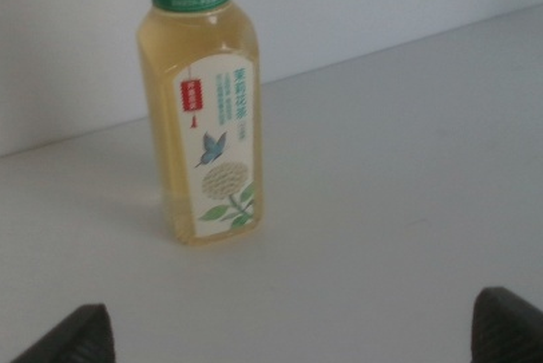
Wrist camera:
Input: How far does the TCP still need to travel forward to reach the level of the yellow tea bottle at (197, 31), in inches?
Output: 8.2in.
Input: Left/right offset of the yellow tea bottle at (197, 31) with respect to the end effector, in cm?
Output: Left: 4.3cm.
